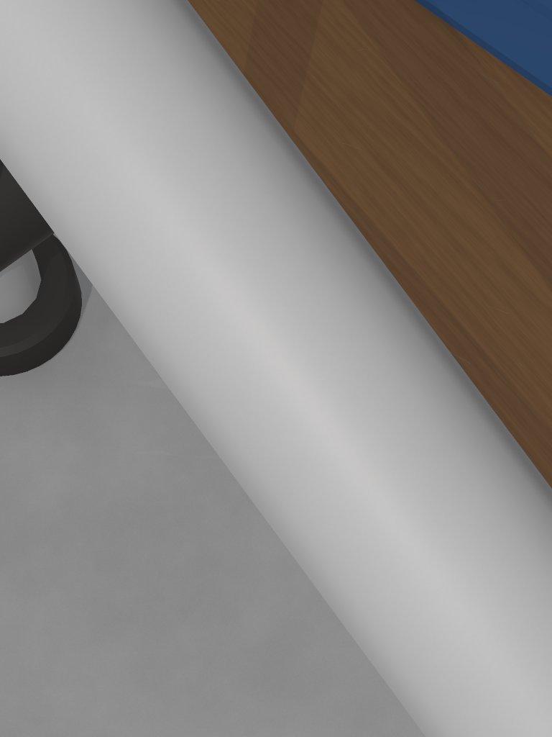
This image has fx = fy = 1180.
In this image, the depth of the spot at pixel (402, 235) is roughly 166.2 centimeters.
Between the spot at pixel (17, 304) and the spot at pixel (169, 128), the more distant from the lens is the spot at pixel (17, 304).
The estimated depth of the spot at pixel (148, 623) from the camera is 65.4 centimeters.
